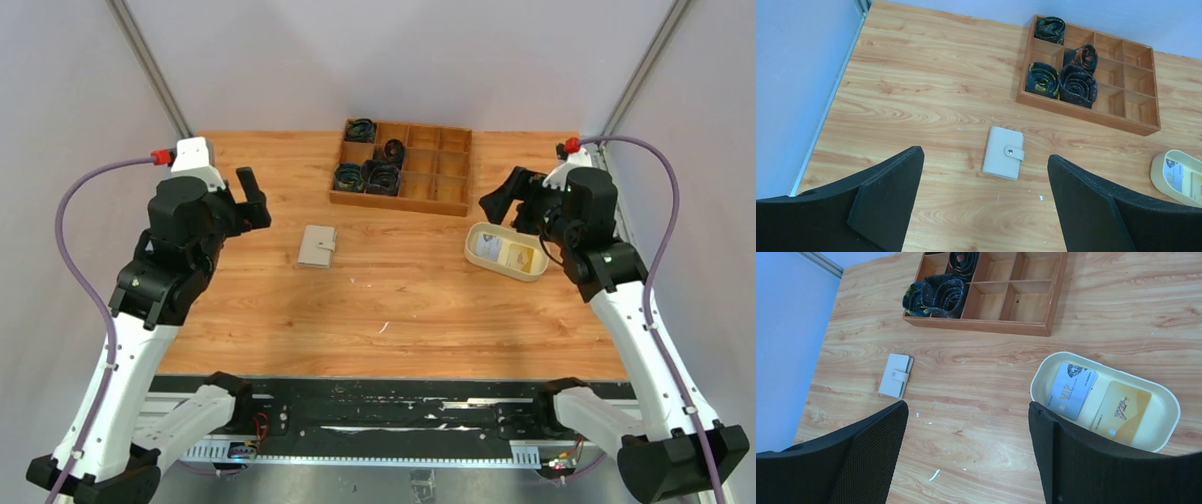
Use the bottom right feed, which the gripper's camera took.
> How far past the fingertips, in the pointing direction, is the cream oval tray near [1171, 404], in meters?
About 0.084 meters, forward only.
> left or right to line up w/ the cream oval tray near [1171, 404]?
My answer: right.
